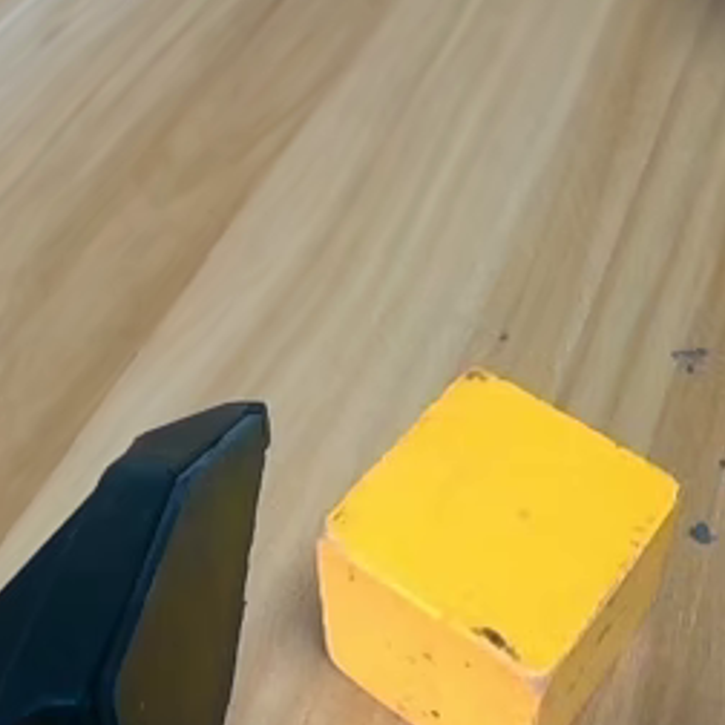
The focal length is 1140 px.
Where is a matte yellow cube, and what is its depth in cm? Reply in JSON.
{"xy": [496, 553], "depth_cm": 15.8}
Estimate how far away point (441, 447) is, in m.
0.170
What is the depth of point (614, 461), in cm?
17.0
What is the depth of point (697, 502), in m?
0.218
